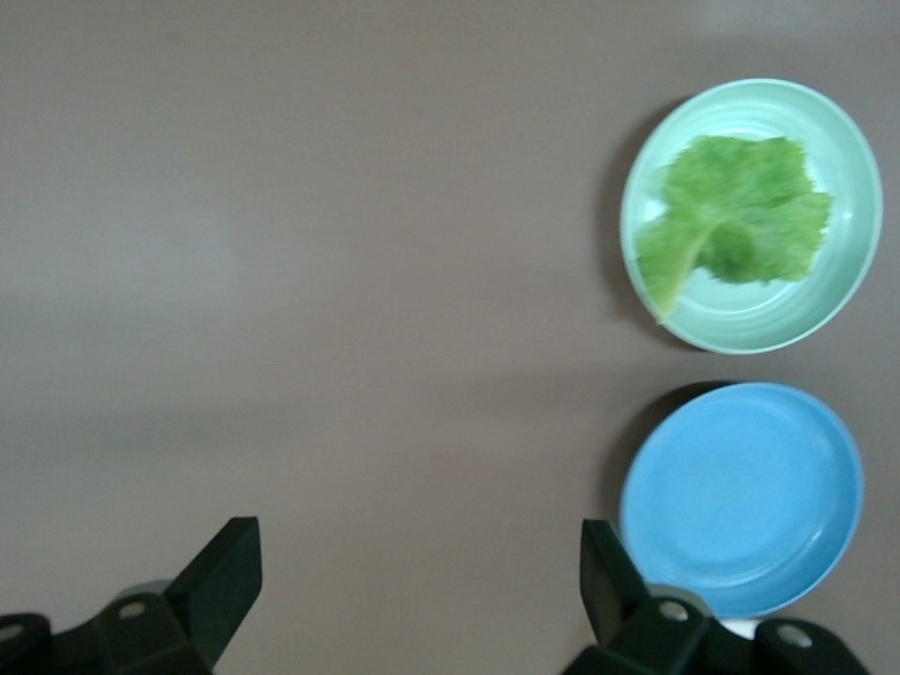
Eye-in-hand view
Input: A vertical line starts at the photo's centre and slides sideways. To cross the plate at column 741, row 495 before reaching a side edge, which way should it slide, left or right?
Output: Right.
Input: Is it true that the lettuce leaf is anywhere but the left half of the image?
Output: Yes.
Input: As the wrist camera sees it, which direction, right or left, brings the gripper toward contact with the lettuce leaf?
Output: Right.
